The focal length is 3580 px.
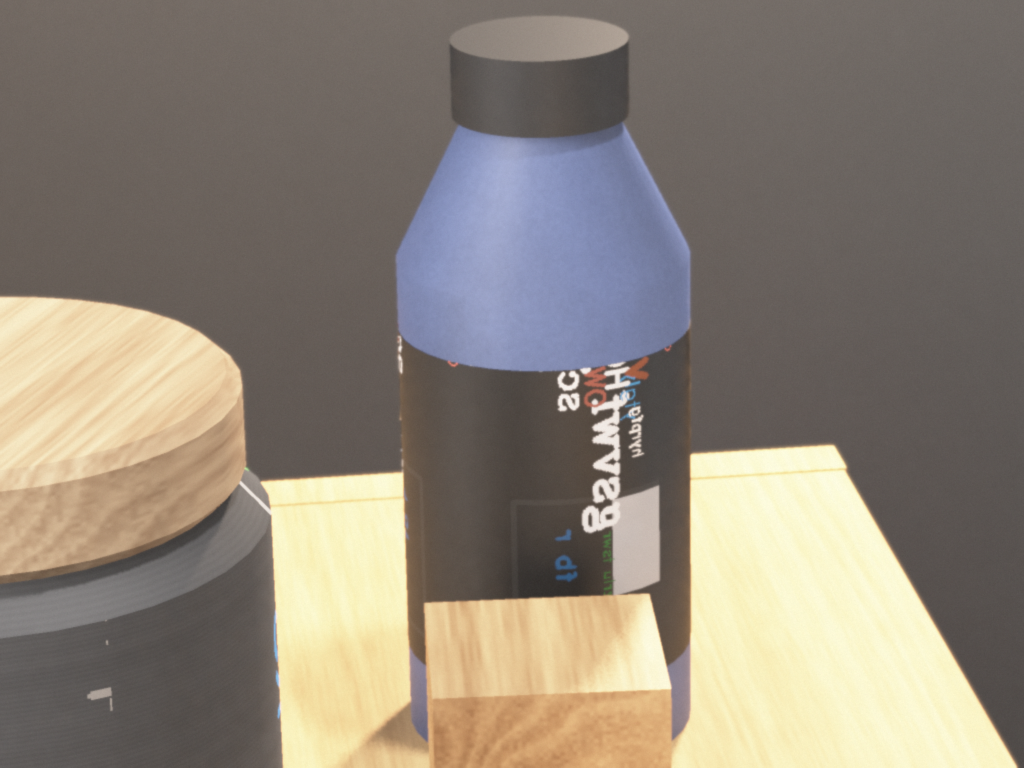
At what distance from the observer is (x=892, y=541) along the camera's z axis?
1.105 m

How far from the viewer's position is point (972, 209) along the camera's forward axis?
1076 mm

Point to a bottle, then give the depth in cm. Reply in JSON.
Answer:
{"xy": [545, 347], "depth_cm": 59.0}

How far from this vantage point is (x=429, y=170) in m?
1.017

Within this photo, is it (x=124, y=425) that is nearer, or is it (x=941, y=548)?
(x=124, y=425)

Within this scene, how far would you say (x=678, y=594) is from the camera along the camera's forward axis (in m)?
0.621

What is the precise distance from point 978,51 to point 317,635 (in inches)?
17.64

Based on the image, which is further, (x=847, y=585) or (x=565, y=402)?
(x=847, y=585)

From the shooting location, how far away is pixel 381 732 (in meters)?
0.633

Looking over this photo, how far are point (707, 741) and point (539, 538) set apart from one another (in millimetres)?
54

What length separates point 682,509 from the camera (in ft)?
2.024

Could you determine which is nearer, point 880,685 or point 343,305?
point 880,685

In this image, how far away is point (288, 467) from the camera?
1.033 m

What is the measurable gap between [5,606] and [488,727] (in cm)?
13.6

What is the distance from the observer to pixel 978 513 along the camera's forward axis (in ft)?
3.646

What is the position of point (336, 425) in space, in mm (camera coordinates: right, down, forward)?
(-51, 12, 1034)

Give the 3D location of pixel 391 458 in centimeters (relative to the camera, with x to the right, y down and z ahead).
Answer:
(-3.5, 2.2, 104.2)

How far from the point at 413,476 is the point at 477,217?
0.050 metres
